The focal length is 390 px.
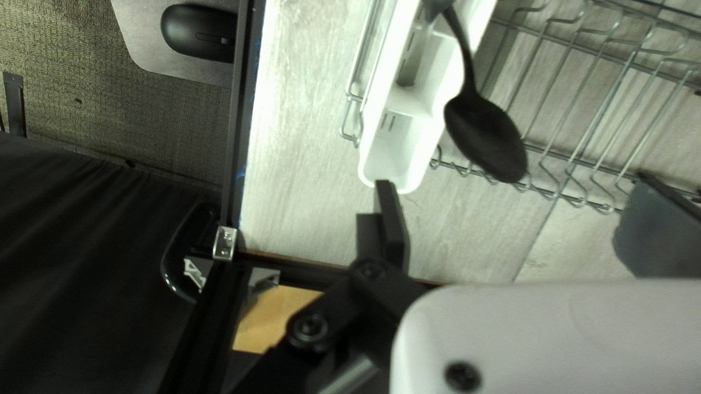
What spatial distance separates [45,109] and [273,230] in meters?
1.255

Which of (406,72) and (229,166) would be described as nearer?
(406,72)

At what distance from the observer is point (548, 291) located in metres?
0.081

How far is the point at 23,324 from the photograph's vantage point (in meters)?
0.728

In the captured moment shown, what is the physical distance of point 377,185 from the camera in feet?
0.458

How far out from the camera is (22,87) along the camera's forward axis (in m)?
1.217

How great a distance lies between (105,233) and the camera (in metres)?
1.004

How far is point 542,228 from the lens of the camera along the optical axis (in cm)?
41.0

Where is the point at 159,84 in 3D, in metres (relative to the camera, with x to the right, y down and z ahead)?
(-0.576, -0.341, 1.218)

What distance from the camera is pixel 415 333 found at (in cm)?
7.6

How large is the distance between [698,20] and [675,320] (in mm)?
369

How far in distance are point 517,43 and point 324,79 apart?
16.3cm

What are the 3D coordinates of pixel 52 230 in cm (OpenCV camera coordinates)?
(-70.9, 8.6, 95.2)

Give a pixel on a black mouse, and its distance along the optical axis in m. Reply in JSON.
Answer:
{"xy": [198, 32], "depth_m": 0.508}

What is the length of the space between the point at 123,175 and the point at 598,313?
1396mm

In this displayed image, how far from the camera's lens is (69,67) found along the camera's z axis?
119.2cm

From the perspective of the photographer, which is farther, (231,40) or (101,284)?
(101,284)

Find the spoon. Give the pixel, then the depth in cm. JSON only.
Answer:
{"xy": [485, 138], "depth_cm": 19.5}

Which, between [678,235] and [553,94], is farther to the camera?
[553,94]
